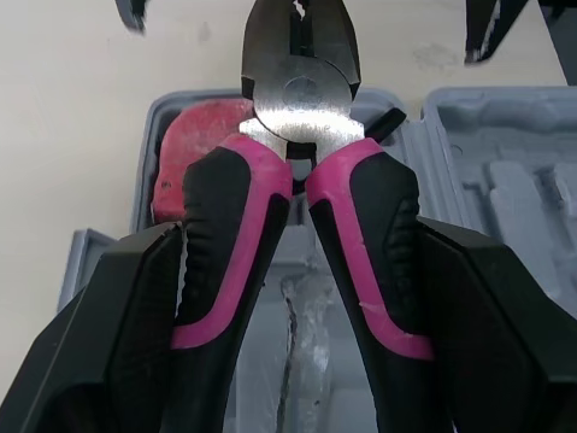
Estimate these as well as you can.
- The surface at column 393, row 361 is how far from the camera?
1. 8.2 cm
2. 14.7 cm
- 1.
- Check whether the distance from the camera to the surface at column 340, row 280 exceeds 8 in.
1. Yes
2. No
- 2.
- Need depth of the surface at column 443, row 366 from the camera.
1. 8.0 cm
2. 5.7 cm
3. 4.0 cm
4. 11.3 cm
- 1.
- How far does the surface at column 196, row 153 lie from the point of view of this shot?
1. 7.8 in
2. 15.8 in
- 1.
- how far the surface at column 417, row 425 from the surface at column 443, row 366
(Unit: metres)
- 0.011 m
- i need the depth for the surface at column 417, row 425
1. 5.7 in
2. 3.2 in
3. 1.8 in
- 2.
